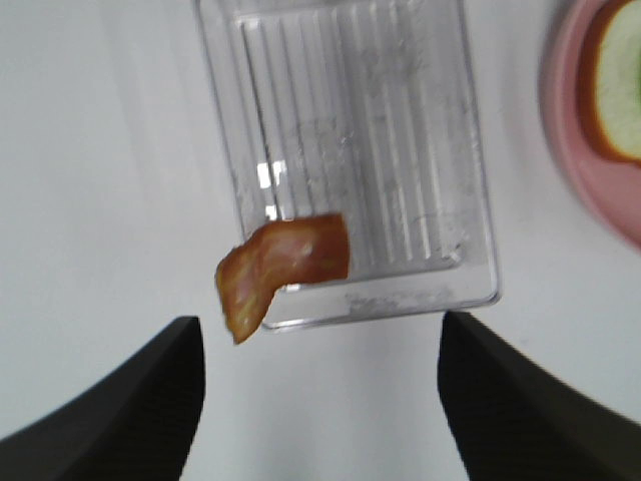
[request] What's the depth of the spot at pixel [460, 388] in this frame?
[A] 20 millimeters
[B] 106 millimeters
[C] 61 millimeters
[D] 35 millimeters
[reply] [B]
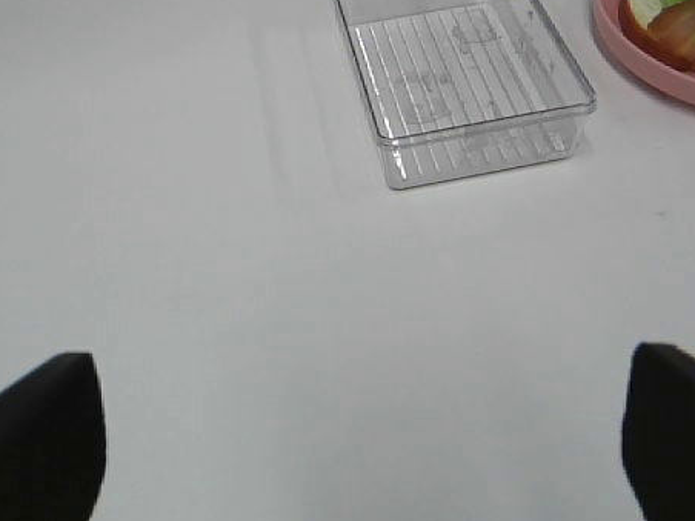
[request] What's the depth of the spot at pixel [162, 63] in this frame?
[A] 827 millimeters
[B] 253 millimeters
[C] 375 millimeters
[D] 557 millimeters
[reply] [D]
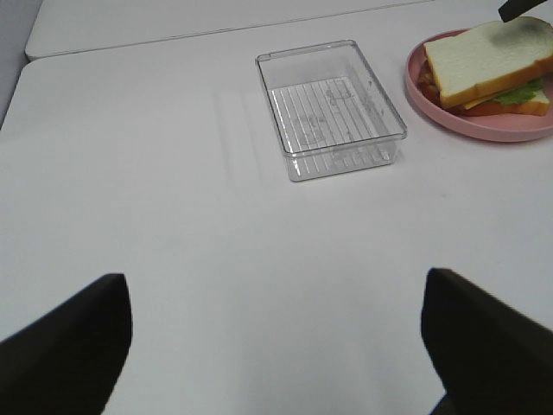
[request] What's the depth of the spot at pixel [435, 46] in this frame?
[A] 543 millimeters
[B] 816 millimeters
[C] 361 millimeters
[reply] [A]
